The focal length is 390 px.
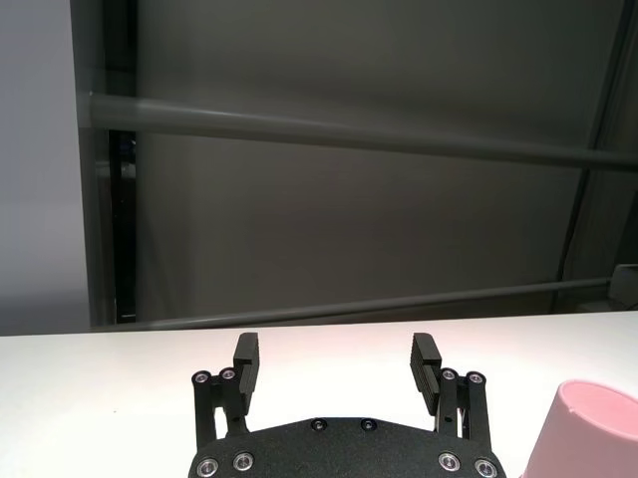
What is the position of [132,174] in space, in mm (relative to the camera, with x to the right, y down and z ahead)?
(-375, -130, 793)

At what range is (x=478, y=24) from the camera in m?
0.966

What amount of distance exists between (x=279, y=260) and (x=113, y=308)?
0.364m

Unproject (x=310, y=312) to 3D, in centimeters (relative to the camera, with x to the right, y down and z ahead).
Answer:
(-1.0, 14.7, 77.7)

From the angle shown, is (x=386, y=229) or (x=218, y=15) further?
(x=386, y=229)

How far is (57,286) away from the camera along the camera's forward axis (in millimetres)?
434

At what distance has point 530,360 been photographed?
429 millimetres

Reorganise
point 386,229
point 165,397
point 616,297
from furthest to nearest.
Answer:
point 616,297, point 386,229, point 165,397

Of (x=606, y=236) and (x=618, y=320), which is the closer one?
(x=618, y=320)

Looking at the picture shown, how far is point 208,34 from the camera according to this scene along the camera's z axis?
74.7 cm

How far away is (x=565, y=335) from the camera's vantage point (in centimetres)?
50.0

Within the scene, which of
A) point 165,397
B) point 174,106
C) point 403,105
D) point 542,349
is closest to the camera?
point 165,397

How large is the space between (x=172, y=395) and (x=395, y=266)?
0.819 metres

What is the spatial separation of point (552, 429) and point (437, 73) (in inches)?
36.02

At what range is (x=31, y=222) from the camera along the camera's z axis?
0.409 m

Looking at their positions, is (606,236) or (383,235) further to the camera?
(606,236)

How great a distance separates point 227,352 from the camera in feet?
1.278

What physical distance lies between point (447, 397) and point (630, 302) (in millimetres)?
1262

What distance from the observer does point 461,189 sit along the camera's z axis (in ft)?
3.534

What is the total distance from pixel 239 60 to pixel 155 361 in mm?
628

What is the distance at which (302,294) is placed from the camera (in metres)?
0.975

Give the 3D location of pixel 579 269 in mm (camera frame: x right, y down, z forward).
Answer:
(943, 111, 1382)

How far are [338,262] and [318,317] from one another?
0.740ft
